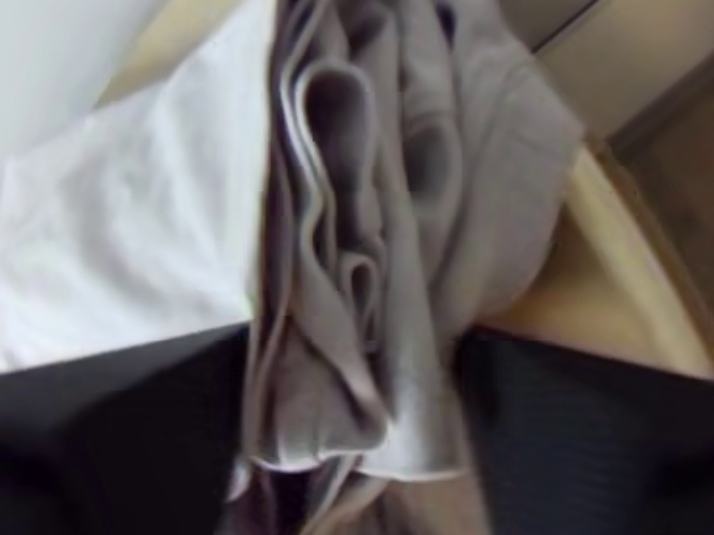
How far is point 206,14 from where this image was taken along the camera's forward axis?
210 millimetres

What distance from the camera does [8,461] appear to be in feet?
0.13

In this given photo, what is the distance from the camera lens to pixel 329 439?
3.70 inches

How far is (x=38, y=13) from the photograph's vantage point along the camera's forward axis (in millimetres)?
247
